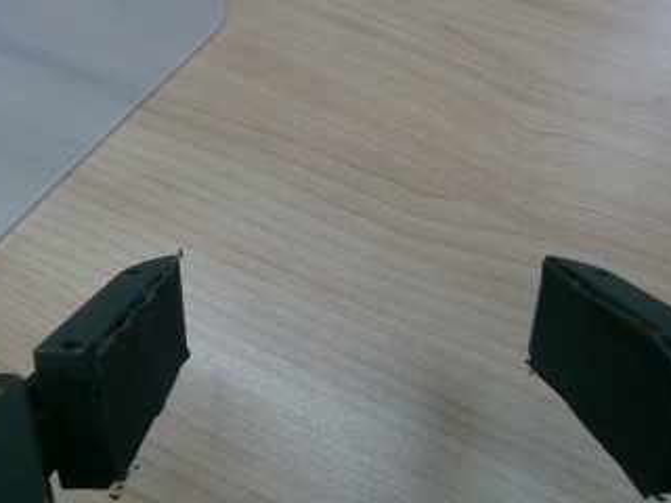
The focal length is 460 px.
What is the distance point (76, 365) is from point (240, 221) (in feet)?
0.304

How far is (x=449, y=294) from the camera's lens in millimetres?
142

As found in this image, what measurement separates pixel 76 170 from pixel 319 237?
0.087 metres

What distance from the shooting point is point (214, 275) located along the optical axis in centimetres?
13.7

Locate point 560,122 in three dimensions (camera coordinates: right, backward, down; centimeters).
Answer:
(9.1, -18.7, -5.2)

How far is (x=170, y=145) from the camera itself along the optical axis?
6.37 inches

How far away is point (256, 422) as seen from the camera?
0.117 meters

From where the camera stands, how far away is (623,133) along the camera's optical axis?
0.187 m

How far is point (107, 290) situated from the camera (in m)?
0.076

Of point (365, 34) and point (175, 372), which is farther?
point (365, 34)

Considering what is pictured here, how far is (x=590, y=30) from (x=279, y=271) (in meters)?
0.197

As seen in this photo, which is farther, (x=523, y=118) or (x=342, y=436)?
(x=523, y=118)

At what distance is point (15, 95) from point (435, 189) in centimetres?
16.1

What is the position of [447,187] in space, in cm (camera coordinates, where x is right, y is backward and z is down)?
(4.0, -16.3, -2.3)

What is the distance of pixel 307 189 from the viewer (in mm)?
157

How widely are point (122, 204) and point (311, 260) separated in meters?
0.065

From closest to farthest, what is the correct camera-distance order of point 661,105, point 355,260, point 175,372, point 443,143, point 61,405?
1. point 61,405
2. point 175,372
3. point 355,260
4. point 443,143
5. point 661,105

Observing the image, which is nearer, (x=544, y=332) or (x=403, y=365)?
(x=544, y=332)

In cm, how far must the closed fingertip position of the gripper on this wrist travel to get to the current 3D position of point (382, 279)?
3.1

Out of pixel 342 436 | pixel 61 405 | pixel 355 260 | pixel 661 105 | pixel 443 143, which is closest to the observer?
pixel 61 405

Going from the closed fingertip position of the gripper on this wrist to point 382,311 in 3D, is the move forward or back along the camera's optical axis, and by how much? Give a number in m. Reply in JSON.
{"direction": "forward", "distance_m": 0.024}

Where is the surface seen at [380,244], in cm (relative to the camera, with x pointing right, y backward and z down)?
(1.5, -14.9, -0.2)

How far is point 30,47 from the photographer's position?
181mm

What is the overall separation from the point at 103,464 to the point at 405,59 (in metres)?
0.187

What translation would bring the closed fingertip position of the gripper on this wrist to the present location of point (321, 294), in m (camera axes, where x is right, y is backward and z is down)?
(-0.009, -0.025, 0.007)

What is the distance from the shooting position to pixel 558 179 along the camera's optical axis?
0.560 feet

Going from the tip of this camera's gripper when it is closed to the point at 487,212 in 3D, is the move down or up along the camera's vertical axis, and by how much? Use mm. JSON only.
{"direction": "up", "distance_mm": 20}
